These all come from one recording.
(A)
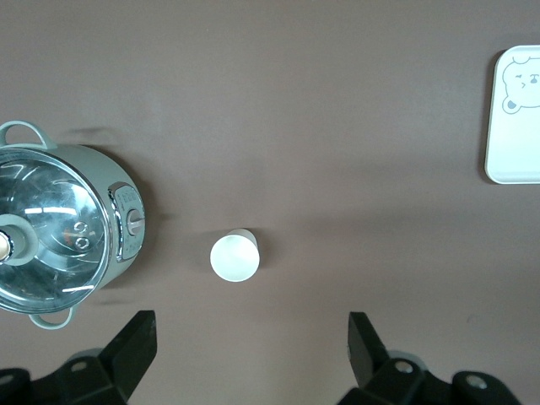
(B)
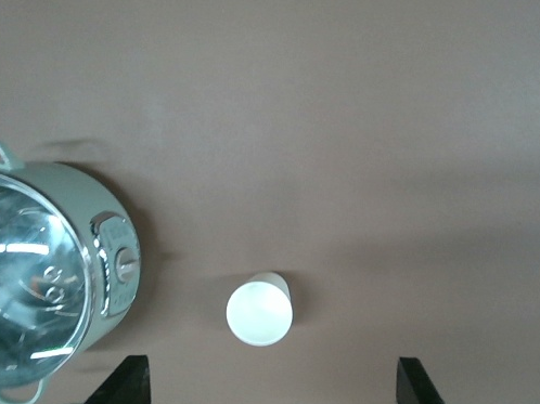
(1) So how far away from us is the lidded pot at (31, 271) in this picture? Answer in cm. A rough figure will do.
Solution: roughly 54 cm
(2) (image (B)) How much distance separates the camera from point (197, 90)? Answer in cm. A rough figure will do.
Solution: roughly 55 cm
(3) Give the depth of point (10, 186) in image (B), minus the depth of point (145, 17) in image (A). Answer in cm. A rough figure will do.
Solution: -9 cm
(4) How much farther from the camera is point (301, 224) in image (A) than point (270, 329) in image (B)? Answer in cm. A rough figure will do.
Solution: 10 cm
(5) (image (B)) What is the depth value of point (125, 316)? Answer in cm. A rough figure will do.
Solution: roughly 59 cm
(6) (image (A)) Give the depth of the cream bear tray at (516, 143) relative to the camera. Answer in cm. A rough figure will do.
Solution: roughly 55 cm
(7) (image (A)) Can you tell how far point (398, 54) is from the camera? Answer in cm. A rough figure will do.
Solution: roughly 53 cm
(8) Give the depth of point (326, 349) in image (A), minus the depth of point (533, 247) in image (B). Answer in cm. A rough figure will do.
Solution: 11 cm
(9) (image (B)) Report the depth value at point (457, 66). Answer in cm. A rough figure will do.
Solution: roughly 51 cm
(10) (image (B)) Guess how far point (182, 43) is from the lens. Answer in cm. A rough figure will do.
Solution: roughly 54 cm
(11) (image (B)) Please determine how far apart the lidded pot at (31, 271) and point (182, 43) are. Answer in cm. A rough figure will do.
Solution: roughly 34 cm
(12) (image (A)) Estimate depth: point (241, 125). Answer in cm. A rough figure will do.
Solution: roughly 56 cm
